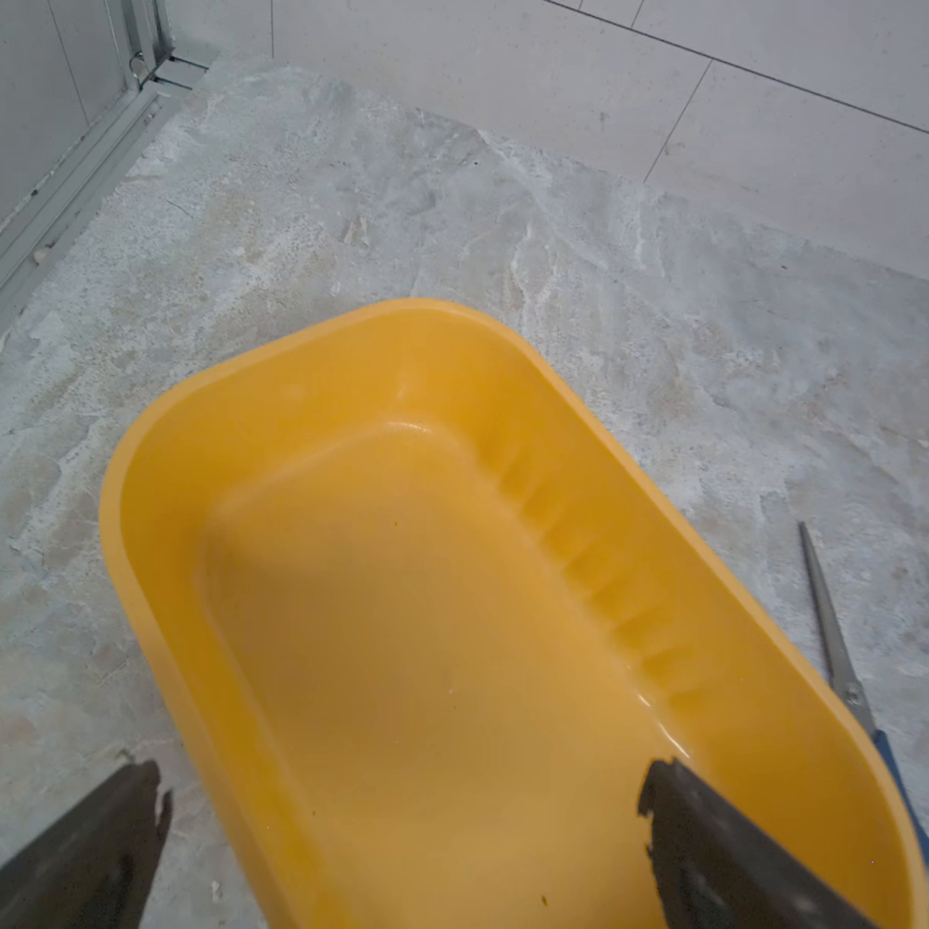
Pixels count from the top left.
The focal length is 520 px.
From the wrist camera, does the blue-handled scissors @ x=841, y=672 show up left or right of the gripper?
Answer: right
How far ahead of your fingertips is the blue-handled scissors @ x=841, y=672, counting only the way the gripper faces?
Answer: roughly 106 mm
